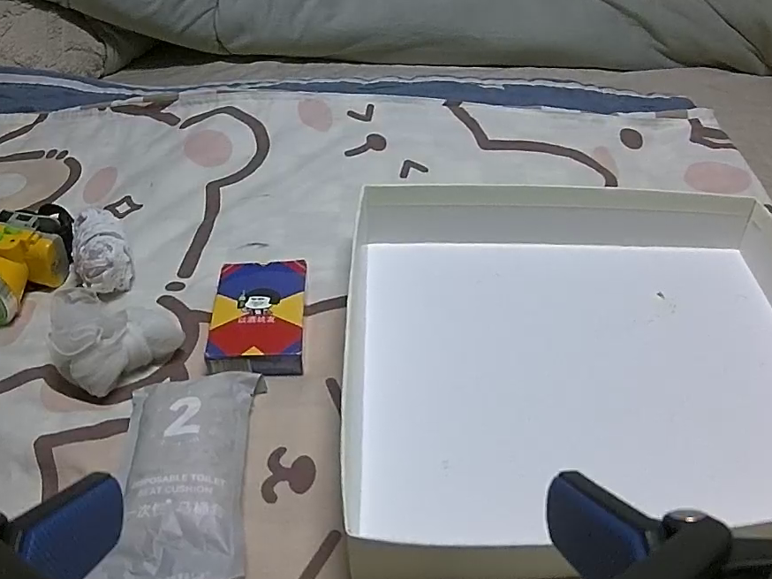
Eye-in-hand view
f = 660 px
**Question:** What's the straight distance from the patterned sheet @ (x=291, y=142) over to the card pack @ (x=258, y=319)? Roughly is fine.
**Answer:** That's roughly 22cm.

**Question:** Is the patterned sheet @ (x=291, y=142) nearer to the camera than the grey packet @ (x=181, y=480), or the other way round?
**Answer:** the grey packet

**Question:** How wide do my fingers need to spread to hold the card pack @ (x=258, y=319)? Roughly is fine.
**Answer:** Roughly 6cm.

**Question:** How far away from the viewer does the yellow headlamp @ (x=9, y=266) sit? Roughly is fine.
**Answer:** It's about 45cm away.

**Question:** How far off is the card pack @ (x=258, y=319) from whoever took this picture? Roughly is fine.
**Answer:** I'd say 41cm.

